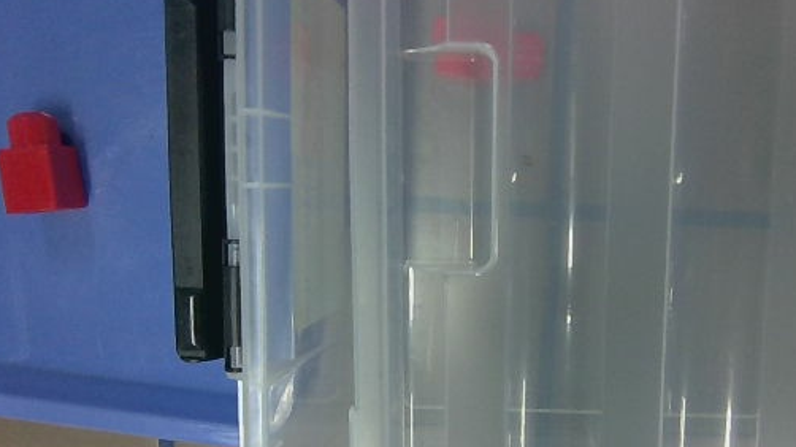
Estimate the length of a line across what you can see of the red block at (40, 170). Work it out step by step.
Physical size ~ 5.9 cm
Edges: (32, 113), (46, 212)
Apparent size = sqrt((46 - 32)**2 + (212 - 113)**2) = 100 px
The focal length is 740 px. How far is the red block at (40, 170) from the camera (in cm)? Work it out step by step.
Distance from the camera = focal length * physical size / apparent size = 740 * 5.9 / 100 = 43.7 cm
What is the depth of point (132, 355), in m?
0.460
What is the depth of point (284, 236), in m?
0.300
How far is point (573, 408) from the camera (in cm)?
45.6
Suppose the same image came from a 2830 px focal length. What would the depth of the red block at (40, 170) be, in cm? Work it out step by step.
Distance from the camera = focal length * physical size / apparent size = 2830 * 5.9 / 100 = 167.0 cm
